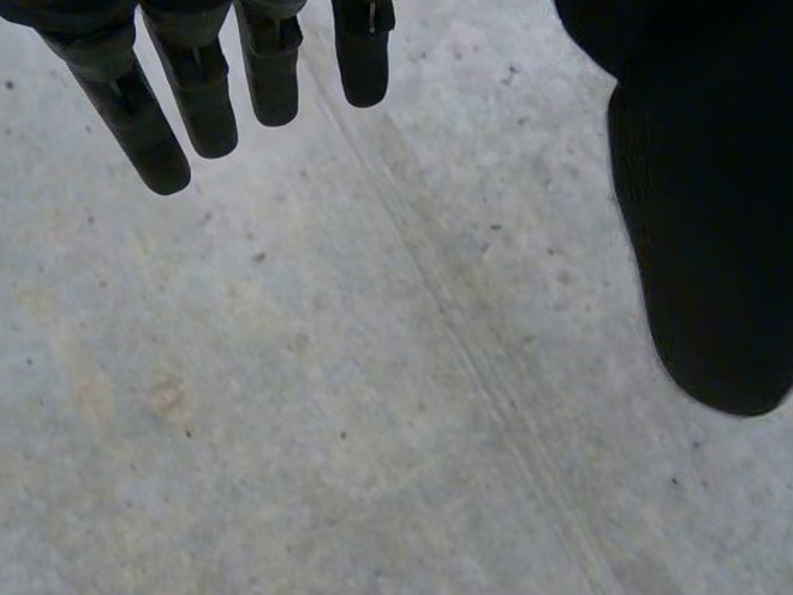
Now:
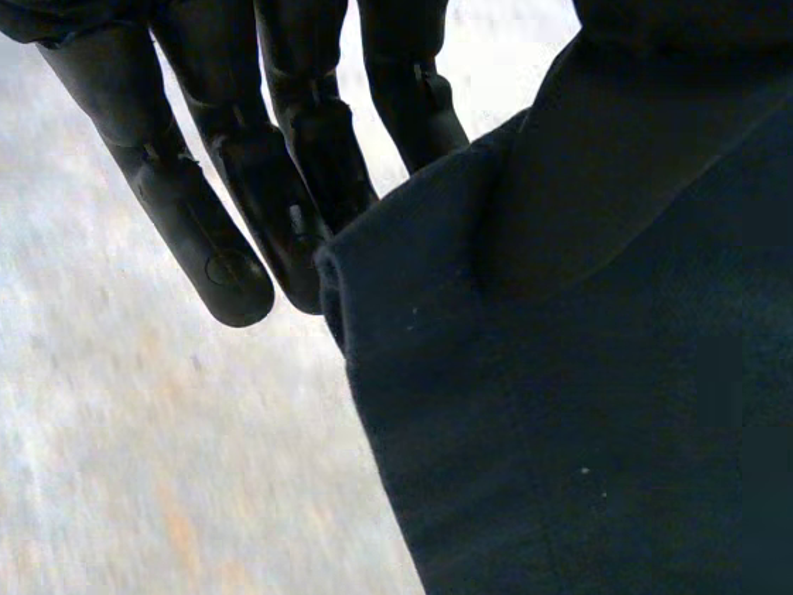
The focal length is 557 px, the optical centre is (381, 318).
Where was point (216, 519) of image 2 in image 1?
[21, 245]
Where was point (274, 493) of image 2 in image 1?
[92, 223]
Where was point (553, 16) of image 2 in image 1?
out of view
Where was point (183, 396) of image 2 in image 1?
out of view
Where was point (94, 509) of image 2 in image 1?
out of view
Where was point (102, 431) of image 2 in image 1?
out of view
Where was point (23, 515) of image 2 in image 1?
out of view
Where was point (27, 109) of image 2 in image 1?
out of view
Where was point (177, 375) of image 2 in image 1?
out of view
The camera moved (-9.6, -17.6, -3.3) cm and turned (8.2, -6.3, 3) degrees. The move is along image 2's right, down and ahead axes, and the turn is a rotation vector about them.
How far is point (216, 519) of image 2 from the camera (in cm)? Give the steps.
Same point in image 1: (21, 245)
Lens distortion: small
Without the rotation = (21, 245) rotated by (-8.2, 6.3, -3) degrees = (103, 343)
Parallax in y = 343 - 519 = -176 px
Pixels from centre = 343 - 318 = 25 px
Depth = (focal length · move down - pixels from centre · move ahead) / parallax = (557 · (-17.6) - 25 · (-3.3)) / (-176) = (-9803.2 - (-82.5)) / (-176) = -9720.7 / (-176) = 55.2 cm
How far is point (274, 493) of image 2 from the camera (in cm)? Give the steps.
Same point in image 1: (92, 223)
Lens distortion: small
Without the rotation = (92, 223) rotated by (-8.2, 6.3, -3) degrees = (166, 319)
Parallax in y = 319 - 493 = -174 px
Pixels from centre = 319 - 318 = 1 px
Depth = (focal length · move down - pixels from centre · move ahead) / parallax = (557 · (-17.6) - 1 · (-3.3)) / (-174) = (-9803.2 - (-3.3)) / (-174) = -9799.9 / (-174) = 56.3 cm
